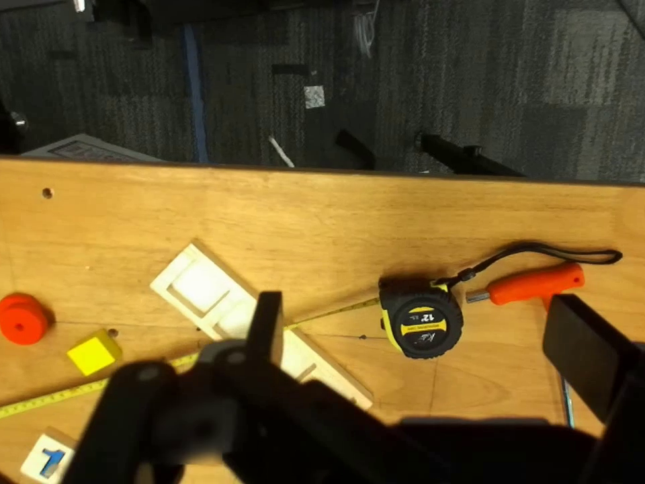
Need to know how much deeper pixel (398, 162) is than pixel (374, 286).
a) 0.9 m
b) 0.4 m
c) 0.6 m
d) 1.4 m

a

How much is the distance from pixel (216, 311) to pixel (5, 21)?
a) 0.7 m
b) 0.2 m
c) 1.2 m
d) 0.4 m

c

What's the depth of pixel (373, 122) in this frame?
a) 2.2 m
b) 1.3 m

b

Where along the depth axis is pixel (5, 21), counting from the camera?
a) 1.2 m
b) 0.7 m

a

